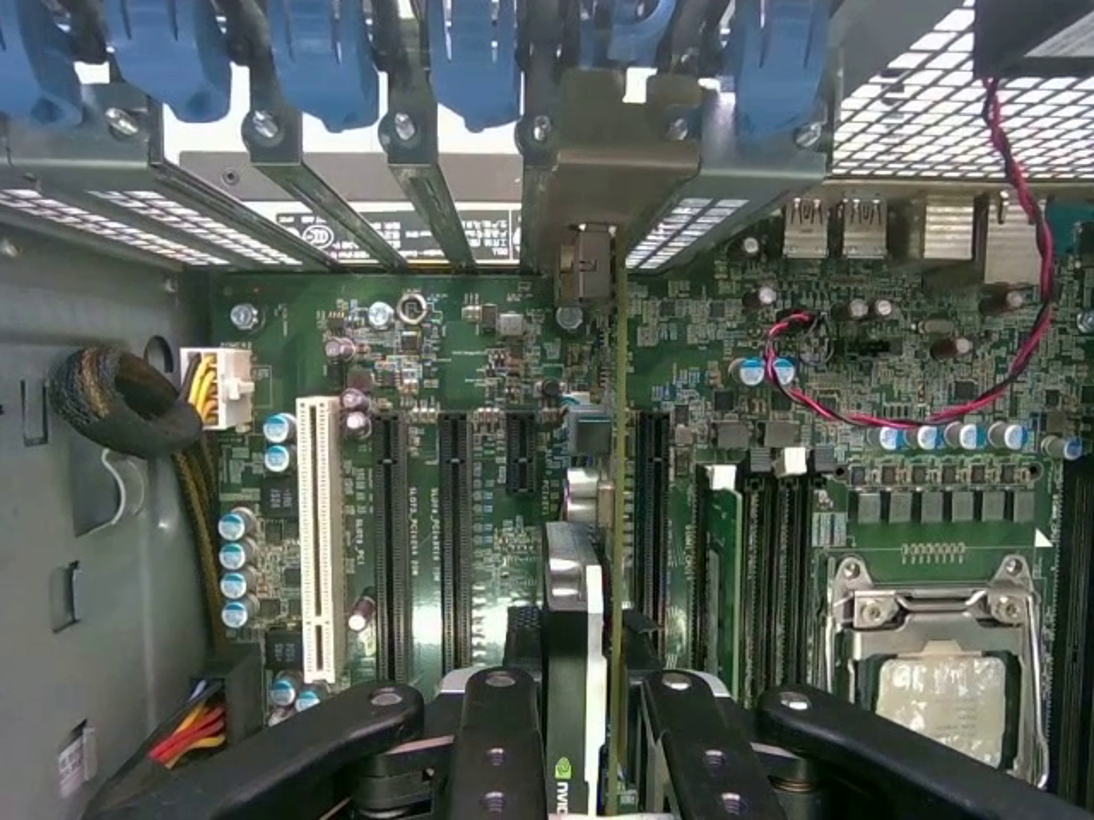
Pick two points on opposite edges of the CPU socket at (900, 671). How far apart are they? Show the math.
Actual size ≈ 7.3 cm
Opposite edges: (824, 672), (1041, 670)
Size in pixels = √((1041 − 824)² + (672 − 670)²) = 217 px
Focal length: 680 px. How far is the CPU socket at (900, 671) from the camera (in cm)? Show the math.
Distance = focal length × actual size / size in pixels = 680 × 7.3 / 217 = 22.9 cm
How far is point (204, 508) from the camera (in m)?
0.204
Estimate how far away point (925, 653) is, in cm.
21.7
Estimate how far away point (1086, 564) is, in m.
0.222
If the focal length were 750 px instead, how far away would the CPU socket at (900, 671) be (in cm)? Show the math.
Distance = focal length × actual size / size in pixels = 750 × 7.3 / 217 = 25.2 cm
